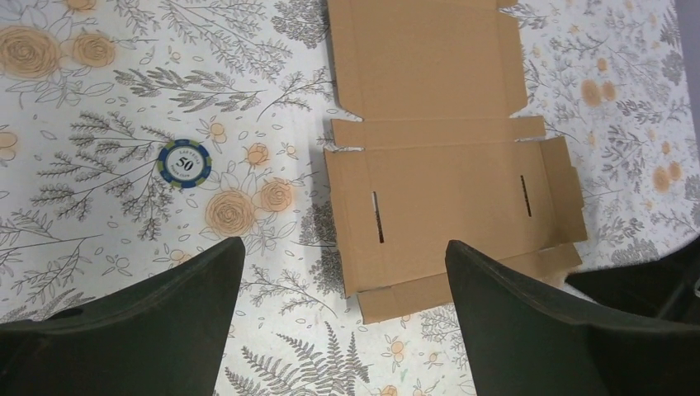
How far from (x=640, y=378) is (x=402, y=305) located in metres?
0.277

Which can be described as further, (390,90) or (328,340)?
(390,90)

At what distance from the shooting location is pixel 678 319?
29.4 cm

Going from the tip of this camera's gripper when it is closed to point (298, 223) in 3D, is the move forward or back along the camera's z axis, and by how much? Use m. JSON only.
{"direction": "forward", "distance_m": 0.165}

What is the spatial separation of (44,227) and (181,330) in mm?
229

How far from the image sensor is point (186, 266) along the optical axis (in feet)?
0.361

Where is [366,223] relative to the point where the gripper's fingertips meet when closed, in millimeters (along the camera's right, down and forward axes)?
(16, 2, 182)

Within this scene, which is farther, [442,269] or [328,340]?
[442,269]

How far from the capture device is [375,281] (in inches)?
12.85

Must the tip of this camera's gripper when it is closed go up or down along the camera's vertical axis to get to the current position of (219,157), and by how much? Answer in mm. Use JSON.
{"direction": "up", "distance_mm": 55}

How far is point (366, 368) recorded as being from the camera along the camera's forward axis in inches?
12.79

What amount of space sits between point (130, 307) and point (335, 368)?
0.270m

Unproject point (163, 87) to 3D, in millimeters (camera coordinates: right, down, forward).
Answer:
(-151, -92, 284)

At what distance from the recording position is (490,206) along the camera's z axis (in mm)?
392

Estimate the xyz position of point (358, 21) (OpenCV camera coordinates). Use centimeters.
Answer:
(0.7, -17.8, 34.9)

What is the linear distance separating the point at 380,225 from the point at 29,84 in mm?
292

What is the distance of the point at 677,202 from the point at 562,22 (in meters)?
0.329

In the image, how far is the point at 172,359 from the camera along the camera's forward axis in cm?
8.9

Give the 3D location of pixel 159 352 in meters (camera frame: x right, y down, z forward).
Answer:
(-0.045, 0.036, 0.083)

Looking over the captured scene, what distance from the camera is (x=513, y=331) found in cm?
9.0

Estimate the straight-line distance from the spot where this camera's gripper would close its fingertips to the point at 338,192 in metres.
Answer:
0.168

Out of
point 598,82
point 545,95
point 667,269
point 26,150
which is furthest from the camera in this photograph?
point 598,82

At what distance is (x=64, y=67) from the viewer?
0.260 meters

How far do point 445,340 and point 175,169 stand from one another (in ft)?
0.978

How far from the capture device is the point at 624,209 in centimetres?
48.8

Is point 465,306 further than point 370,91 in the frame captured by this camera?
No

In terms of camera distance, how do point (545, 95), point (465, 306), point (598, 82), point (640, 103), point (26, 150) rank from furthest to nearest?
point (640, 103) → point (598, 82) → point (545, 95) → point (26, 150) → point (465, 306)
